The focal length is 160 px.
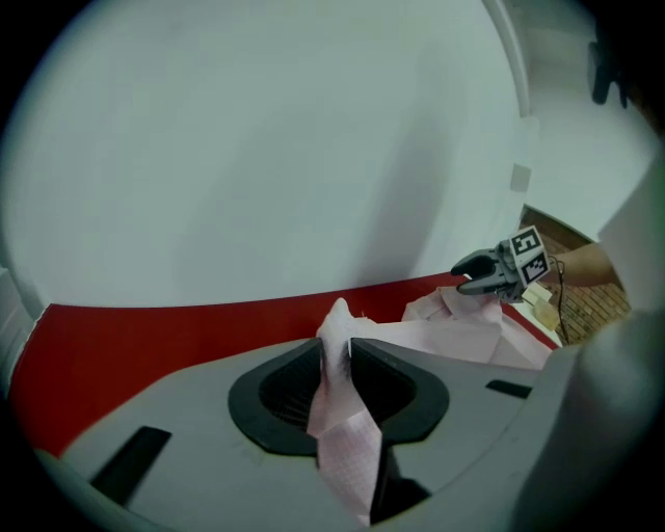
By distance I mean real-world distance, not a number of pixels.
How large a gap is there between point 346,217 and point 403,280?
0.904 feet

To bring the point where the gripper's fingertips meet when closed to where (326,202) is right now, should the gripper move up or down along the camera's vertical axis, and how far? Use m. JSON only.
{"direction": "up", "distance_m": 0.134}

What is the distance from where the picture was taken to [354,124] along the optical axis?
155mm

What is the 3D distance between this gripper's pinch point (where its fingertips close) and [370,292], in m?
0.211

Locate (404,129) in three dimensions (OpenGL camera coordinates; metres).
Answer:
(0.107, 0.210, -0.187)

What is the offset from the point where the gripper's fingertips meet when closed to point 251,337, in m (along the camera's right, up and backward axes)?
(-0.105, -0.031, -0.050)

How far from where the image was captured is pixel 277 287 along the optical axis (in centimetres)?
22.0

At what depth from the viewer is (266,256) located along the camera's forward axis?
0.189 m

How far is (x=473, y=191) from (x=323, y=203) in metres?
0.562

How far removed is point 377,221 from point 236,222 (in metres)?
0.210

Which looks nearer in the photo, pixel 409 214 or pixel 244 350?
pixel 244 350

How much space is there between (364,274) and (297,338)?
0.181 meters

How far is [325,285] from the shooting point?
0.877ft

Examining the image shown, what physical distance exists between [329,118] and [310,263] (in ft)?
0.620

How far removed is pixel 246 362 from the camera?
0.205 feet

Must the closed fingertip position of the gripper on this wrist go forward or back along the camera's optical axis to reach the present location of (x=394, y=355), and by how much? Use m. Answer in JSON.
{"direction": "back", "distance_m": 0.038}

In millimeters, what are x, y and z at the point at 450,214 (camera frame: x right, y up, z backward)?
(334, 145, -387)

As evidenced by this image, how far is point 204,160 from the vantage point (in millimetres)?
105

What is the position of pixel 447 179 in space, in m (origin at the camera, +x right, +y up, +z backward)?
(0.266, 0.203, -0.300)

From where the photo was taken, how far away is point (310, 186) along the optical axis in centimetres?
17.4

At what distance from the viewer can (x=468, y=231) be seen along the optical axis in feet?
1.786

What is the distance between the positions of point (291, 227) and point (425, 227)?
1.044 feet

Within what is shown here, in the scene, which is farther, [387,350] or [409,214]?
[409,214]

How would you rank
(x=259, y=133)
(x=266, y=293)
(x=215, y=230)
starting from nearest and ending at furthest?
(x=259, y=133)
(x=215, y=230)
(x=266, y=293)

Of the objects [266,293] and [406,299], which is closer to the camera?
[266,293]

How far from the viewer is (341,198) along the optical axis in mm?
202

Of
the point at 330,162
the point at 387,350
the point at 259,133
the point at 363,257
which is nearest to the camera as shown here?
the point at 387,350
